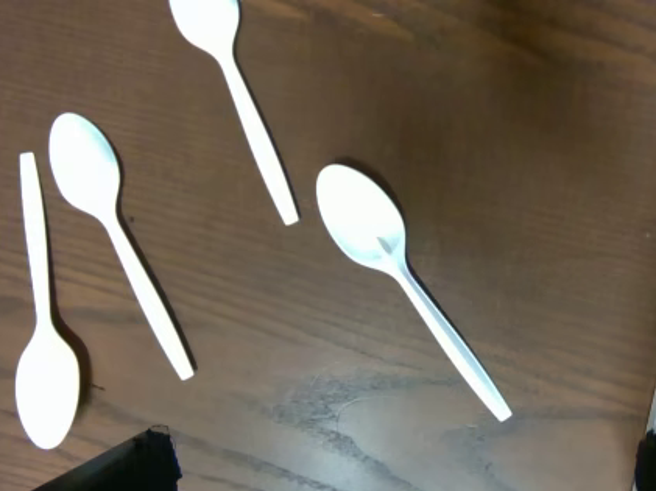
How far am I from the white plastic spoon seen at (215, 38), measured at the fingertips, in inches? Looks like 10.8 inches.
